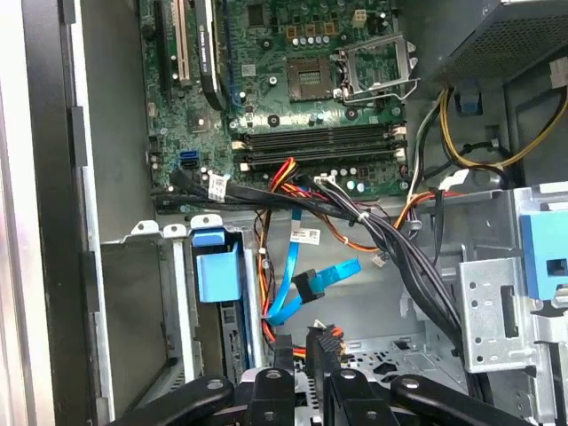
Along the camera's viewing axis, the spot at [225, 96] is 30.5 centimeters out.
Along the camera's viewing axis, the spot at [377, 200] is 34.1 centimeters out.
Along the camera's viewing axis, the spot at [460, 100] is 34.7 centimeters out.
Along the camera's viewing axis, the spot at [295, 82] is 33.6 centimeters out.
